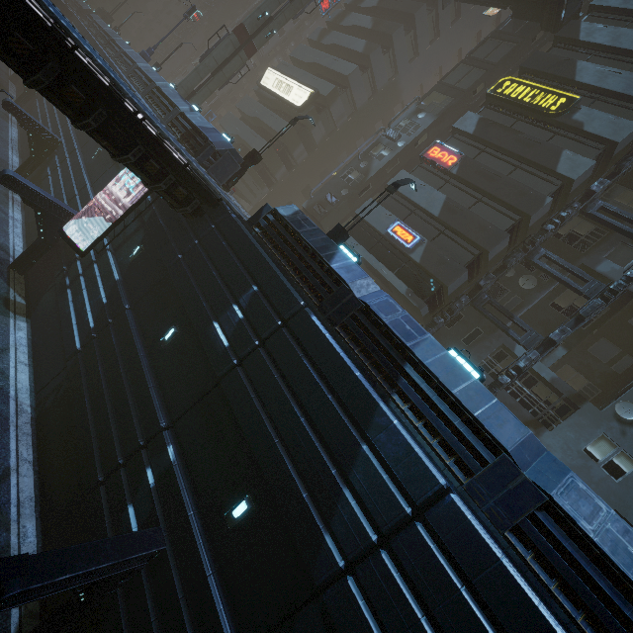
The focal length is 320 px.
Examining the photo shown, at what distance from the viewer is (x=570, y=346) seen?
18.5 m

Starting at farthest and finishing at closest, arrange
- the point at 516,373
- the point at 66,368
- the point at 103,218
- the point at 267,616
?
1. the point at 103,218
2. the point at 516,373
3. the point at 66,368
4. the point at 267,616

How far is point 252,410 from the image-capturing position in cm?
906

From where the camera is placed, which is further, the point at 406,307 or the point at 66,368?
the point at 406,307

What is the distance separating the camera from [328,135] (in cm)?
3656

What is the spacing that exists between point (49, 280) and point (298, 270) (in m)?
15.3

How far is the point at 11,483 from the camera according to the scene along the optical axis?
36.4ft

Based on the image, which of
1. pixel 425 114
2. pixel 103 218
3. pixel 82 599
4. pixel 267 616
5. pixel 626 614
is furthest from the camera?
pixel 425 114

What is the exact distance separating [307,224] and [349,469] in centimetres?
868

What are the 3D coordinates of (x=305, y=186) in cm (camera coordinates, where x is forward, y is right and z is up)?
(3941, -142, 1619)

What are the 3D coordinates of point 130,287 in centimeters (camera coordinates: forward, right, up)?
(1416, -834, 131)

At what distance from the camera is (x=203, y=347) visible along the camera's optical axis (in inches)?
434

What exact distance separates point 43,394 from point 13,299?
6.71 m

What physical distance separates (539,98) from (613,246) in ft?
34.2

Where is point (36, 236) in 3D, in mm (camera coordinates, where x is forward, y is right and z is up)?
(20438, -18106, 5141)

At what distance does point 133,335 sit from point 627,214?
25000 mm

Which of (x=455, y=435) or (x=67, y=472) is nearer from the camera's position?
(x=455, y=435)

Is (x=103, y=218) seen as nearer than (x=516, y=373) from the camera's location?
No

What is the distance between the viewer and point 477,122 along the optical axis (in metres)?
21.6

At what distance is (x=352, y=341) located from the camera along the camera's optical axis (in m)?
9.20

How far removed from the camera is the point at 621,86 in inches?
727

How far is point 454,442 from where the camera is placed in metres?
7.20

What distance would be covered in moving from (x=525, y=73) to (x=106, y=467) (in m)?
32.6
